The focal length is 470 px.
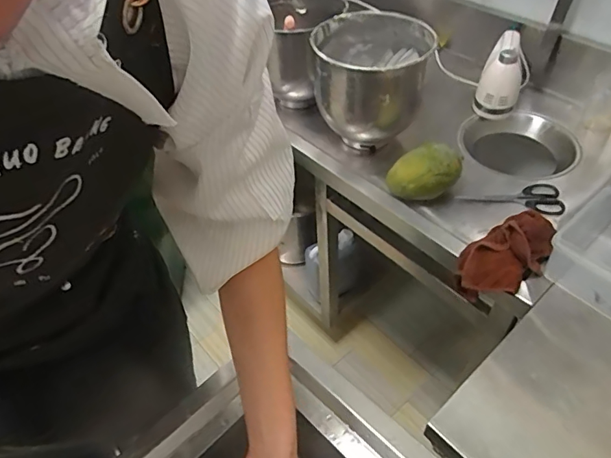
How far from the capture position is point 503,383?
0.611m

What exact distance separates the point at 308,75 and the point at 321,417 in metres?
0.691

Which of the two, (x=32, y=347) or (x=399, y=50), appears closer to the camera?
(x=32, y=347)

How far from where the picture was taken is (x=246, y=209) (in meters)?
0.428

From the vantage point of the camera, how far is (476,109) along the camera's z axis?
3.350ft

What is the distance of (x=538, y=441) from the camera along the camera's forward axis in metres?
0.550

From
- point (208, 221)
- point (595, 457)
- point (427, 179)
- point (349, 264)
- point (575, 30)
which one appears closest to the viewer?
point (208, 221)

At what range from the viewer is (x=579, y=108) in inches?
39.36

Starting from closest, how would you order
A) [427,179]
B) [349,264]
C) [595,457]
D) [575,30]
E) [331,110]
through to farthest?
[595,457] → [427,179] → [331,110] → [575,30] → [349,264]

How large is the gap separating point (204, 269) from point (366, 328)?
114.8 centimetres

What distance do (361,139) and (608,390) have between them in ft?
1.924

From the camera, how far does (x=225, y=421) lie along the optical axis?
2.022ft

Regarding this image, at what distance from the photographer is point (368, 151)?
0.977 metres

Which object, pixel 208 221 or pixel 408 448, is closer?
pixel 208 221

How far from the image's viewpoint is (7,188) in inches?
10.02

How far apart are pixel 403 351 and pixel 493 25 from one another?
955 millimetres

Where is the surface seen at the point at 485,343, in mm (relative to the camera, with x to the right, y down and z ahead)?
(537, 340, 1396)

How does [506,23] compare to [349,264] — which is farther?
[349,264]

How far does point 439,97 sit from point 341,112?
41.8 cm

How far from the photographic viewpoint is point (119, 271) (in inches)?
19.79

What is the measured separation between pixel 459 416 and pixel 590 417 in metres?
0.158

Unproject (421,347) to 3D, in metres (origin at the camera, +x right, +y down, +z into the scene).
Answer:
(0.368, 0.375, 1.480)

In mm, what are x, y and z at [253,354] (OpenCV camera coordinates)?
(-54, 132, 495)
